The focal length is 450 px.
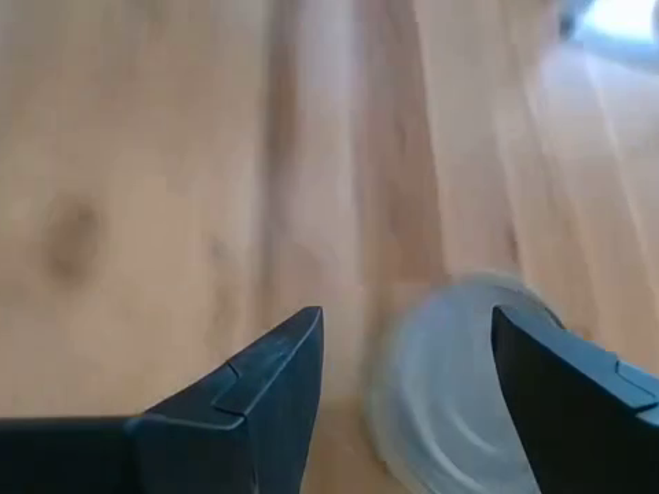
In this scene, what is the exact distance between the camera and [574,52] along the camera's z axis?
303mm

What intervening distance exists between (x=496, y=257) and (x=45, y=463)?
0.21 meters

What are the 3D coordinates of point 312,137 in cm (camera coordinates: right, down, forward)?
(-0.7, -5.2, 21.4)

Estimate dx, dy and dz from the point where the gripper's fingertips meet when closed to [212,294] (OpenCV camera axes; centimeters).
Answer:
(-6.5, -0.1, 6.7)

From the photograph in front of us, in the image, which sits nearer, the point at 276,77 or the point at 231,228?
the point at 231,228

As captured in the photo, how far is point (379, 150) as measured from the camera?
222 mm

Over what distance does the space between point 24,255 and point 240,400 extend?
0.448ft

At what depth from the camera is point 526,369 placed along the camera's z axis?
83 millimetres

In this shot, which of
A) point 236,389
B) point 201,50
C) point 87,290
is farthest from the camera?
point 201,50

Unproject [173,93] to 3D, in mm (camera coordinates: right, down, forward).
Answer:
(-68, -67, 203)

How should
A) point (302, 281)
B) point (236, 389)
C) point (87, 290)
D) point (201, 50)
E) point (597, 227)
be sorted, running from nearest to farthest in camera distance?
1. point (236, 389)
2. point (87, 290)
3. point (302, 281)
4. point (201, 50)
5. point (597, 227)

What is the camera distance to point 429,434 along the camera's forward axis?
174 millimetres

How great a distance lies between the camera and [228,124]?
0.20m

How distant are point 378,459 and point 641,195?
9.26 inches

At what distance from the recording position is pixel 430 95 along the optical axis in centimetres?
24.6

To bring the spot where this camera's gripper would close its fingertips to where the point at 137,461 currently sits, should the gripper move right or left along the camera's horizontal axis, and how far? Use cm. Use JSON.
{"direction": "left", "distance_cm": 3.7}

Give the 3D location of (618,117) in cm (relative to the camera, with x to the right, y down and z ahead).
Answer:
(20.0, -9.0, 28.9)

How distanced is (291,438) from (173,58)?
0.19 metres

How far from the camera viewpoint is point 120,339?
0.16 m

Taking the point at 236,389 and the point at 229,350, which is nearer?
the point at 236,389

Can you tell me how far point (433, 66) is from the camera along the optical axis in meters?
0.26

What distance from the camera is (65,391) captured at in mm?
151

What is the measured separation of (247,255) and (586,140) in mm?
227

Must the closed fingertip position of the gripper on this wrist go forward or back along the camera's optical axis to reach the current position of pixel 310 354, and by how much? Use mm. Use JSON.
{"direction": "back", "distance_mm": 19}

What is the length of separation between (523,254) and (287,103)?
0.14 m

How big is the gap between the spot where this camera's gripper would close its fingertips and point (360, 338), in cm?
7.8
